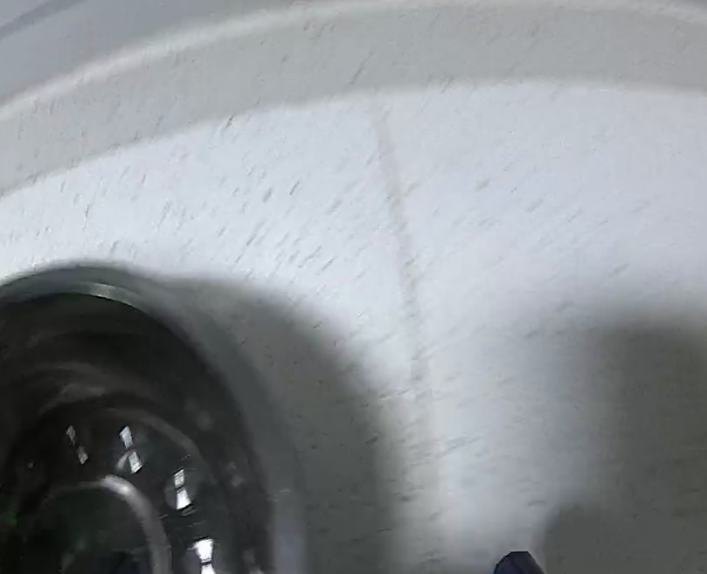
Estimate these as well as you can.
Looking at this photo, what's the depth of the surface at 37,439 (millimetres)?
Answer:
Roughly 174 mm
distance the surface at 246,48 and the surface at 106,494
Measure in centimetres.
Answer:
Roughly 22.5 cm
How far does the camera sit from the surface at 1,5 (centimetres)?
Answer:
Roughly 22.0 cm
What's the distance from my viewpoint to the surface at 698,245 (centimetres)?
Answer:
Roughly 21.4 cm
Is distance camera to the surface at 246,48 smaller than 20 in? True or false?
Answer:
True
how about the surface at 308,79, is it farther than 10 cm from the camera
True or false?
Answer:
True
